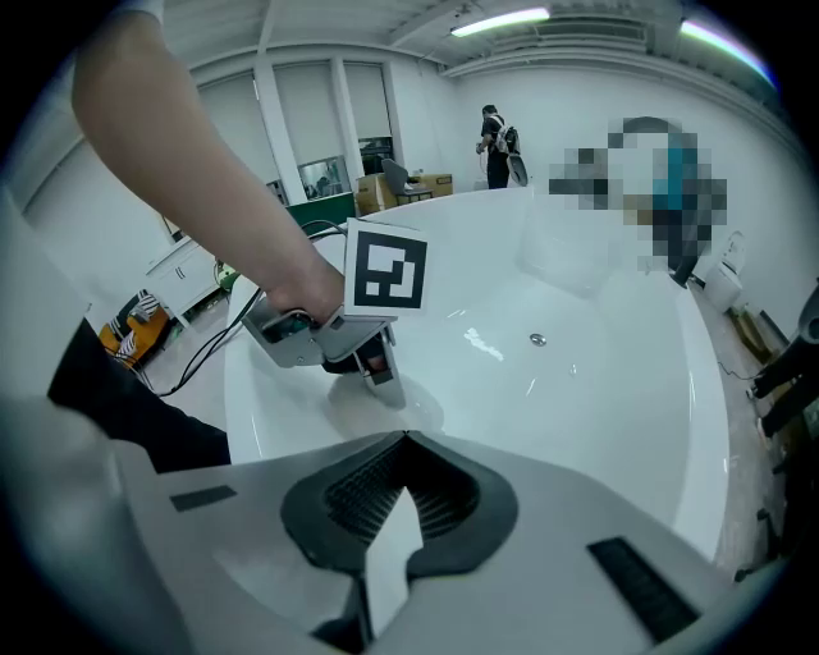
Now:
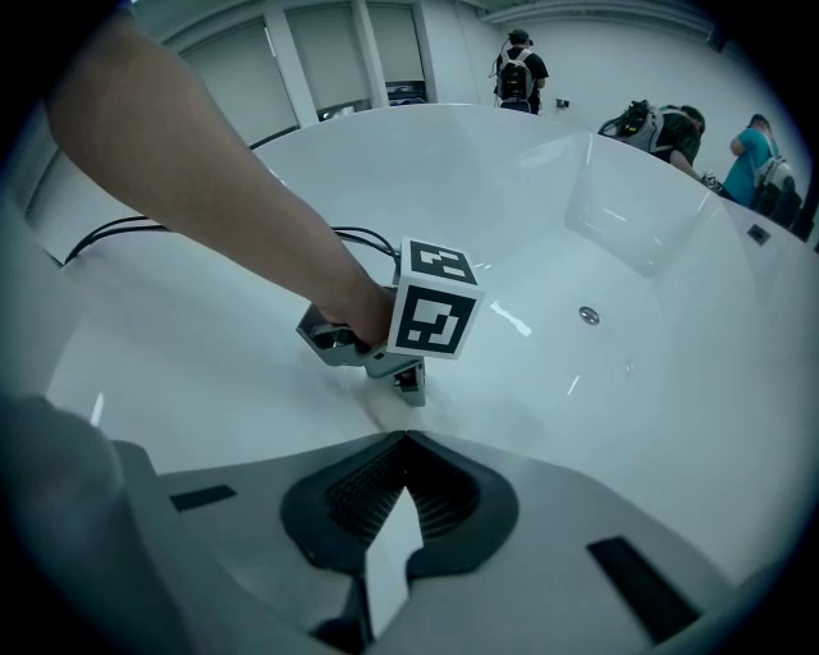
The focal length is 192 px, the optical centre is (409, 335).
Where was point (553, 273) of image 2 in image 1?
[508, 311]
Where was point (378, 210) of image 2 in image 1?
hidden
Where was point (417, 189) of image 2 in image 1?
hidden
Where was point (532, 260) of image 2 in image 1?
[492, 303]
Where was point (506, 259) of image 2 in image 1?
[472, 305]
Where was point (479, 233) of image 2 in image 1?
[451, 289]
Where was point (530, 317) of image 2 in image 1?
[494, 347]
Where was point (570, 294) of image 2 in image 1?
[521, 324]
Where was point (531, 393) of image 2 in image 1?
[502, 399]
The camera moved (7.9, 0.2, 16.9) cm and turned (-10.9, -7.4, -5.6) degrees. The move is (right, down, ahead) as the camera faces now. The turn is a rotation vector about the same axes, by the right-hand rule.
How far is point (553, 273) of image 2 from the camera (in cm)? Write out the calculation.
Same point in image 1: (508, 311)
Lens distortion: too large to triangulate
Depth: about 52.6 cm
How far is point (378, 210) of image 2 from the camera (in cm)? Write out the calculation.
Same point in image 1: hidden, so can't triangulate
Depth: about 36.7 cm
